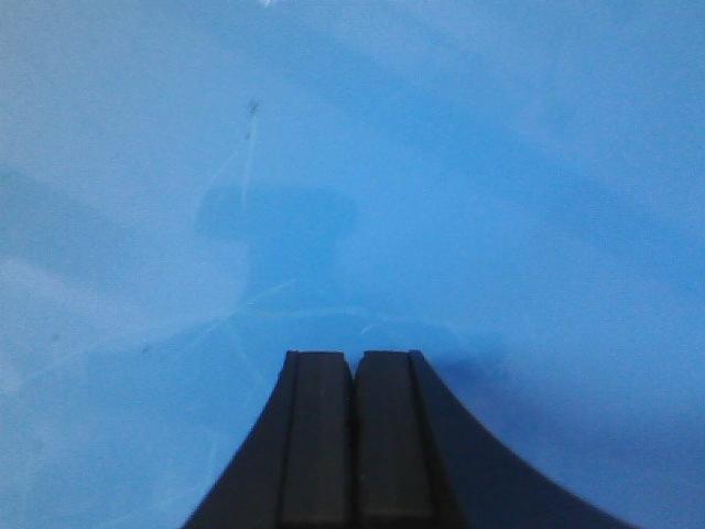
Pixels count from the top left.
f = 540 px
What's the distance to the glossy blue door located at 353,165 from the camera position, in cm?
14.3 cm
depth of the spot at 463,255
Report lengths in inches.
5.6 in
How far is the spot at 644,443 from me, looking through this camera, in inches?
5.6 in
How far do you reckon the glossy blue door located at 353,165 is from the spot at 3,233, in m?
0.115 m
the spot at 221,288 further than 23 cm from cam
no
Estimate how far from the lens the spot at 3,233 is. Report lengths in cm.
17.1 cm
